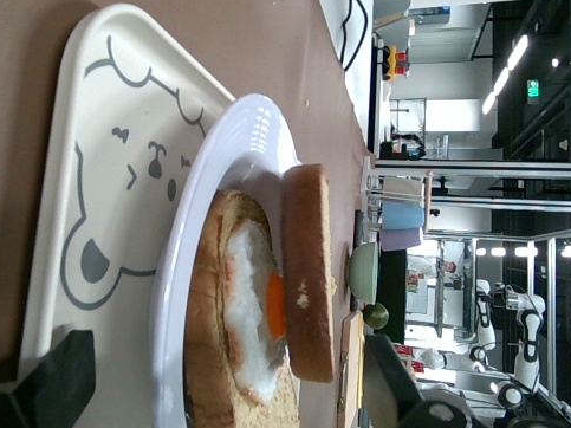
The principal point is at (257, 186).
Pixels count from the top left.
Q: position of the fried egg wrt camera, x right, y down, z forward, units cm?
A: [-0.2, 5.6, 20.5]
